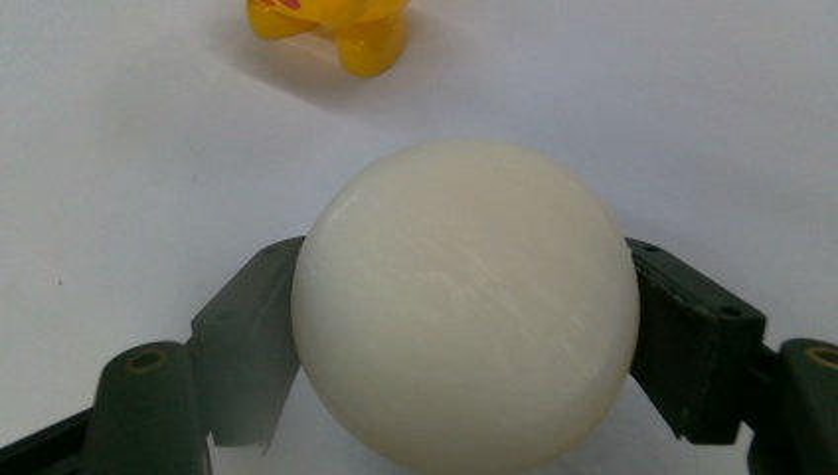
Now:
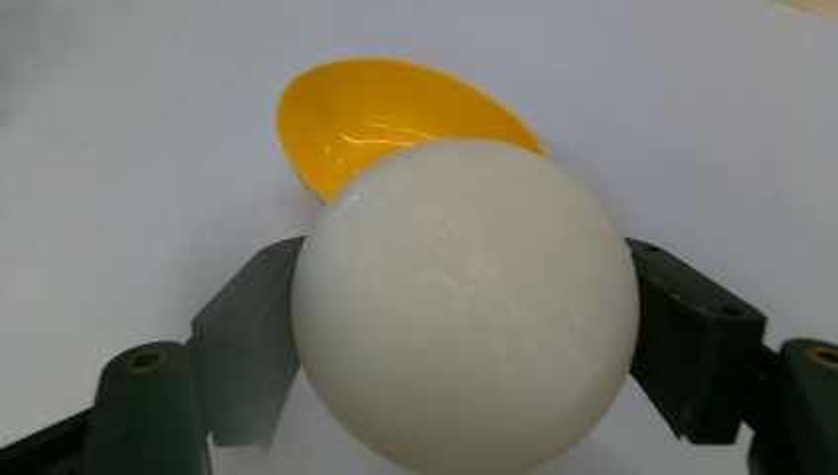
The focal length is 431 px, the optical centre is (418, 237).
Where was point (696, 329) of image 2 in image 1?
on the gripper
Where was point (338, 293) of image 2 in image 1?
moved
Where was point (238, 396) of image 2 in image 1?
on the gripper
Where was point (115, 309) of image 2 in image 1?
[38, 137]
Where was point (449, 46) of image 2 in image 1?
out of view
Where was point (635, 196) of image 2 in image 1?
out of view
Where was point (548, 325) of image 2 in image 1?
moved
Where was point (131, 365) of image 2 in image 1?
on the gripper
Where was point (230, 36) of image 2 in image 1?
out of view
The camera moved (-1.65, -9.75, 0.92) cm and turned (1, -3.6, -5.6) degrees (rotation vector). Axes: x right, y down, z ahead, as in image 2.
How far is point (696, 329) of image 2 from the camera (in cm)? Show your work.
Same point in image 1: it moves with the camera, so can't triangulate
Depth by eye ~ 6.9 cm
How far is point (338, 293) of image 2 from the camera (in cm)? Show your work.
Same point in image 1: it moved, so can't triangulate
Depth by eye ~ 7.3 cm
